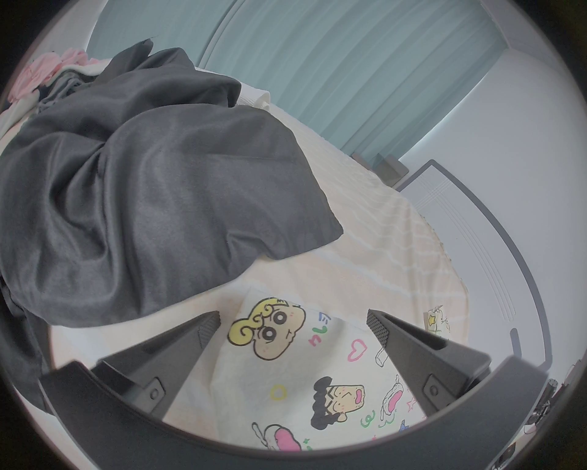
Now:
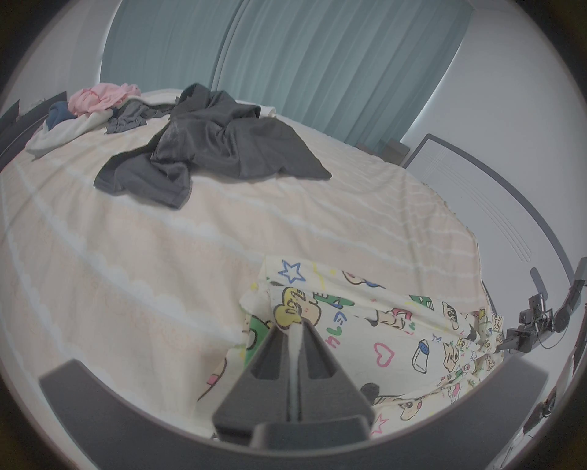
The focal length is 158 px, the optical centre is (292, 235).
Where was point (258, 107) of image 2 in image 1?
[235, 84]
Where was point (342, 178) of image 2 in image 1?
[352, 226]
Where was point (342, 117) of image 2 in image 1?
[343, 122]
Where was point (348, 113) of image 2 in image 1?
[351, 119]
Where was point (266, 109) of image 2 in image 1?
[253, 92]
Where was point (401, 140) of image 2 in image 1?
[400, 159]
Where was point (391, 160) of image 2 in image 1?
[386, 179]
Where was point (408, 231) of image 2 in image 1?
[417, 308]
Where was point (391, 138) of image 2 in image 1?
[390, 154]
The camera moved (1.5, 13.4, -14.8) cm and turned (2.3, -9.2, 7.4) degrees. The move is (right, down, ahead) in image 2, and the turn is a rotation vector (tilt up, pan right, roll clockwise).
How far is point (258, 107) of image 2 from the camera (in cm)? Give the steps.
In image 1: (235, 84)
Lens distortion: too large to triangulate
Estimated depth ≈ 28.8 cm
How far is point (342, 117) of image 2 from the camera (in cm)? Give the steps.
In image 1: (343, 122)
Lens distortion: too large to triangulate
Estimated depth ≈ 114.3 cm
